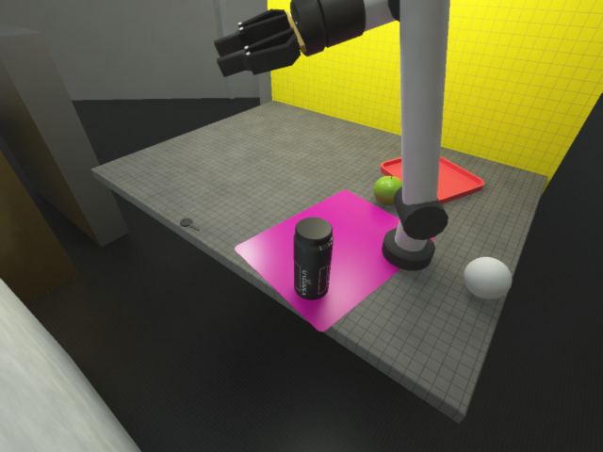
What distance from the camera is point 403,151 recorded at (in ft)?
1.609

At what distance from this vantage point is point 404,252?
0.594 meters

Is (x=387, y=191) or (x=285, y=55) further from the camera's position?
(x=387, y=191)

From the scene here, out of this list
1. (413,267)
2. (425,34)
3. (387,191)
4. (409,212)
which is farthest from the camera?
(387,191)

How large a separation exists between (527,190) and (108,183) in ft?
3.661

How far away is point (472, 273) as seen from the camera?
533 millimetres

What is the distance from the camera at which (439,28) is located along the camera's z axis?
0.370 metres

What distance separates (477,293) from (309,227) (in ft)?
1.019

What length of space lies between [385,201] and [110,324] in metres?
1.114

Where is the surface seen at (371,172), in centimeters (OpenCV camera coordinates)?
(19.9, -15.1, 89.6)

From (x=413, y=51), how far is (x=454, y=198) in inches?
19.35

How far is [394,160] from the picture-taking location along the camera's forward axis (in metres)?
0.922

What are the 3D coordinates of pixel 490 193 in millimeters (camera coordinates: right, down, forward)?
(490, -84, 819)

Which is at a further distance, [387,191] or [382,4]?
[387,191]

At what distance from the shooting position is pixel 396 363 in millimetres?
465

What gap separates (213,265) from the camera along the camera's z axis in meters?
1.441

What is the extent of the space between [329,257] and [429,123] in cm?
24.1

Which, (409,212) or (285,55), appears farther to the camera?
(409,212)

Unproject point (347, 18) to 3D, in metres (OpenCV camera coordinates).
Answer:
(0.055, -0.252, 0.383)

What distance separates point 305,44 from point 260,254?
383 mm

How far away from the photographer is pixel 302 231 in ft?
1.552

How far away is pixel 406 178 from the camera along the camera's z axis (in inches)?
20.22

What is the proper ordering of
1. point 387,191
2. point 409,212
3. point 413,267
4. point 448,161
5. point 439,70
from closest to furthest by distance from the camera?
1. point 439,70
2. point 409,212
3. point 413,267
4. point 387,191
5. point 448,161
